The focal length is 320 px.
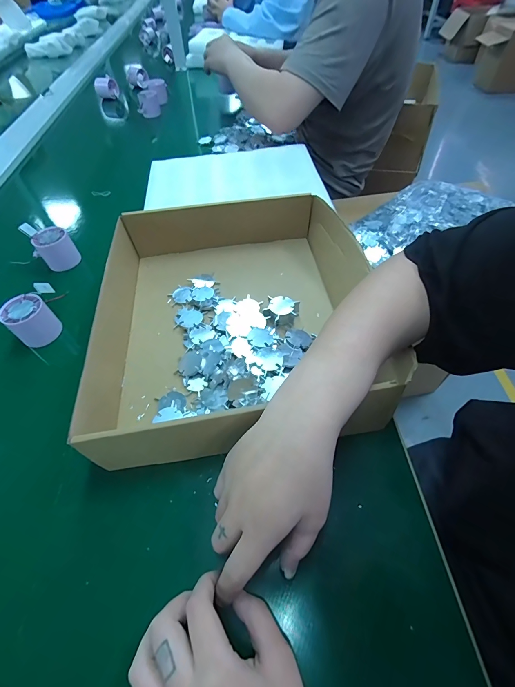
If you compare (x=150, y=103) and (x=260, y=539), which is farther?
(x=150, y=103)

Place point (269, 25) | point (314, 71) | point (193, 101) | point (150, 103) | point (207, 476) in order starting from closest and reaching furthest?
point (207, 476)
point (314, 71)
point (150, 103)
point (269, 25)
point (193, 101)

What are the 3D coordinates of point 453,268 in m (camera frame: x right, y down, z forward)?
(0.165, -0.063, 0.268)

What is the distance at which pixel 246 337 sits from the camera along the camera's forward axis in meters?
0.394

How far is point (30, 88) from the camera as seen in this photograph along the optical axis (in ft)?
6.085

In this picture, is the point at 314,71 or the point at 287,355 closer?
the point at 287,355

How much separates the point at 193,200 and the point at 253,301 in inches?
12.94

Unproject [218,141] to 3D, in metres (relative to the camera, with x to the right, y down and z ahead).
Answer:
(-0.097, -0.496, 0.770)

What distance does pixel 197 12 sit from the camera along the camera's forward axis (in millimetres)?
1891

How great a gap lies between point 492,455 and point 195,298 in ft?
1.376

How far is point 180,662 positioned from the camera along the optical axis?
20.5 centimetres

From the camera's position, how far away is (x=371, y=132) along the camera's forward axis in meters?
0.841

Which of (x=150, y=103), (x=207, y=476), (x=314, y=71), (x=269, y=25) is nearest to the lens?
(x=207, y=476)

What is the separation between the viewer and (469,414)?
1.508 feet

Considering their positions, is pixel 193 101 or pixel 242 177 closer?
pixel 242 177

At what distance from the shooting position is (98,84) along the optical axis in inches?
41.00

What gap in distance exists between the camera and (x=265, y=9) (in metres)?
1.157

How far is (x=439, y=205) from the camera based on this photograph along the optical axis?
0.720m

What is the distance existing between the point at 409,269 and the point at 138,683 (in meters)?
0.381

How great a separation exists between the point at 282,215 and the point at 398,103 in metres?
0.625

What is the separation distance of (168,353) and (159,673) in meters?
0.287

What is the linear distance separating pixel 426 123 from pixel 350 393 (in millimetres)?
1329

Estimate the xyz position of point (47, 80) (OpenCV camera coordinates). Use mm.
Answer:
(-1166, -1455, 1729)
